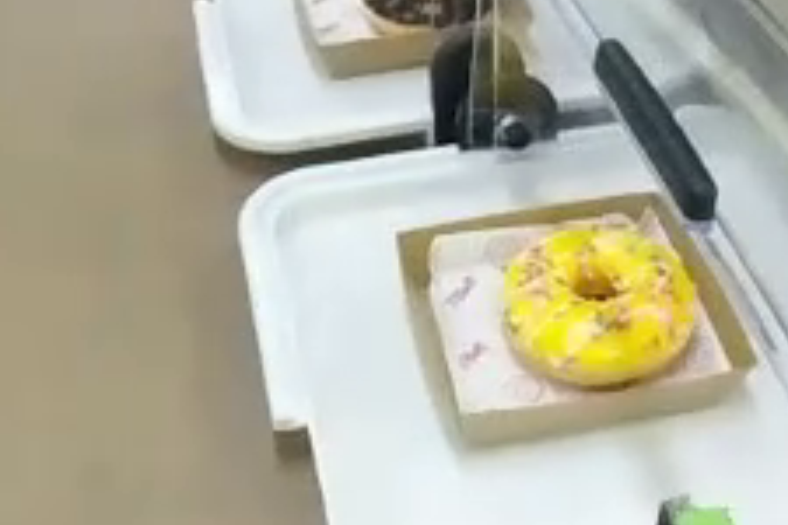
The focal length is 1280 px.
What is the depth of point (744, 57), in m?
0.48
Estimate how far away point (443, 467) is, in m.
0.55
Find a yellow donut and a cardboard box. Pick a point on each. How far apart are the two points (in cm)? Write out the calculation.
Yellow donut: at (600, 302), depth ~ 57.8 cm
Cardboard box: at (660, 397), depth ~ 54.7 cm
Difference across the image ~ 4.5 cm
Depth difference = 57.8 - 54.7 = 3.1 cm
Straight-line distance = sqrt(difference across the image**2 + depth difference**2) = sqrt(4.5**2 + 3.1**2) = 5.5 cm
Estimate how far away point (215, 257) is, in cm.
69.1
